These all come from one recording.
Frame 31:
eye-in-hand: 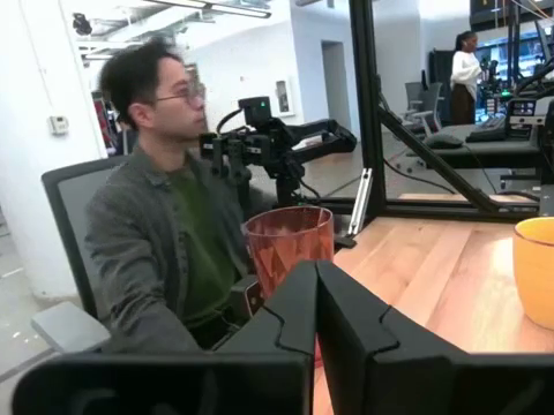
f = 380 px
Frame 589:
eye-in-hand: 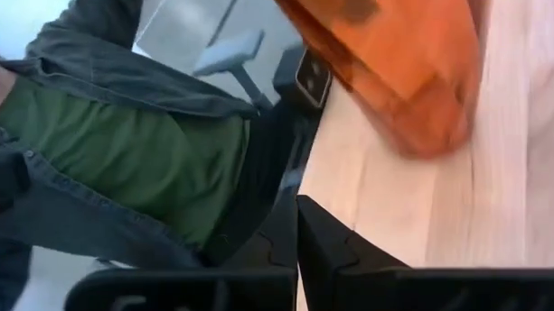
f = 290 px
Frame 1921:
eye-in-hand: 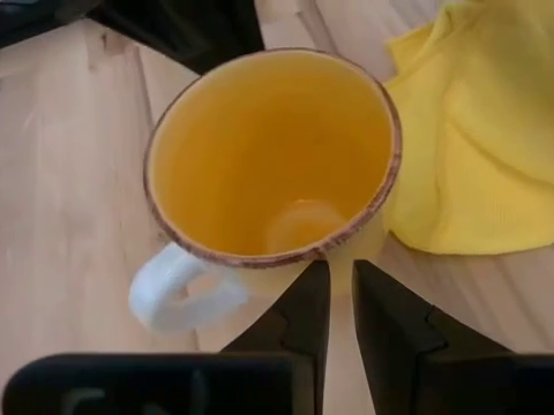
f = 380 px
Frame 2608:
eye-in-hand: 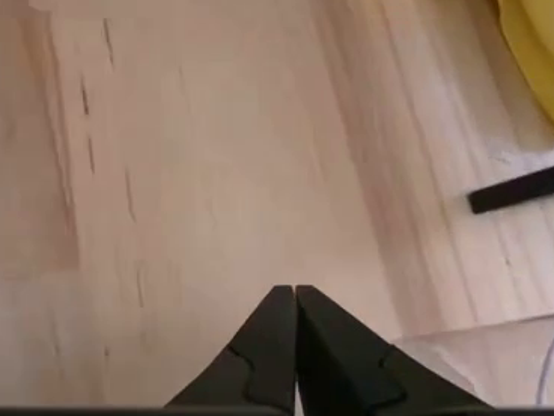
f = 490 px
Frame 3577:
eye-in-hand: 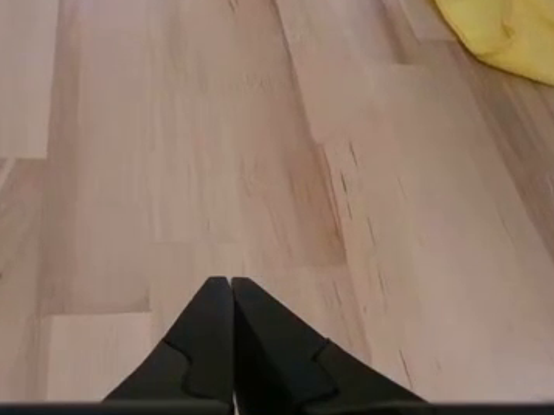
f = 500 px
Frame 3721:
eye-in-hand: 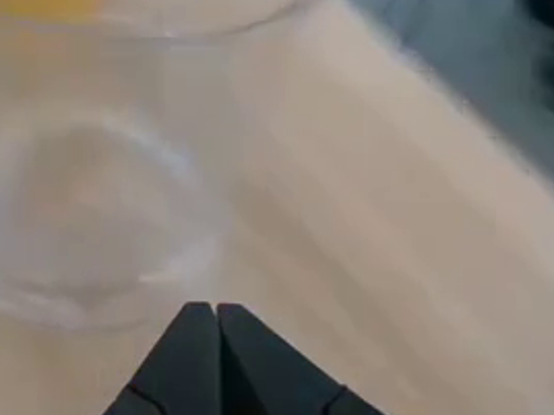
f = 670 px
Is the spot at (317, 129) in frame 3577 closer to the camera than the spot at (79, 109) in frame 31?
Yep

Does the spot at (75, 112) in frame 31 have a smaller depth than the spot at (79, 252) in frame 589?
Nope

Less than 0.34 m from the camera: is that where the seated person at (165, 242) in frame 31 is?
Nope

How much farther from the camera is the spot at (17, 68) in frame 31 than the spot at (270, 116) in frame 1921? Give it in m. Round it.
2.0 m

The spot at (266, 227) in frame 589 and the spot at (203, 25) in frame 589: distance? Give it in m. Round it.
2.8 m

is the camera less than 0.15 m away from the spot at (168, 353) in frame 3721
Yep

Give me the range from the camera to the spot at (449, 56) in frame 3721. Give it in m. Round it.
1.9 m

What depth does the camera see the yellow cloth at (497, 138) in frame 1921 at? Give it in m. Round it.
0.2 m

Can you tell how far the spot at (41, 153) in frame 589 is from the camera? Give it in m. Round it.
0.6 m

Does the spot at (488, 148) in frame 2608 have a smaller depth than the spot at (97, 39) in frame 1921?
Yep

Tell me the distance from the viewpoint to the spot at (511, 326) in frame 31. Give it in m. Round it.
0.4 m

